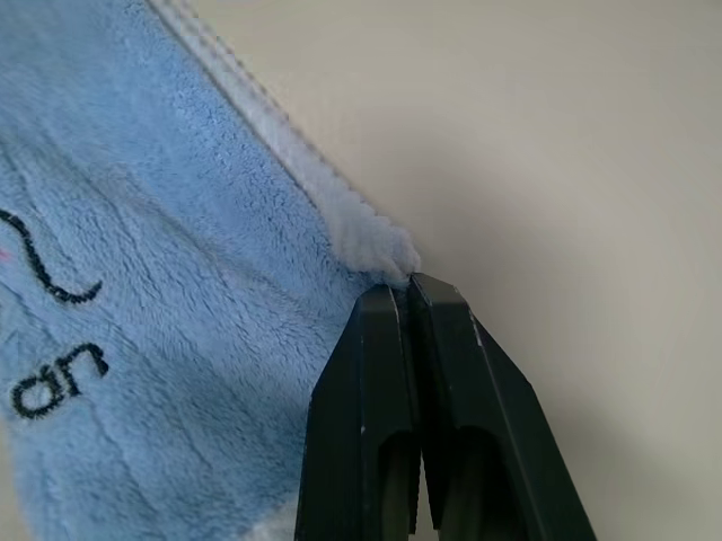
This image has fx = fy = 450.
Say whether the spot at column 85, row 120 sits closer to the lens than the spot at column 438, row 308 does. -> No.
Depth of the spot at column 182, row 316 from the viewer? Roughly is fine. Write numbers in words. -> Ninety-two millimetres.
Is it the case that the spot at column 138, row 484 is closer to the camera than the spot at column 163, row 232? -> Yes.
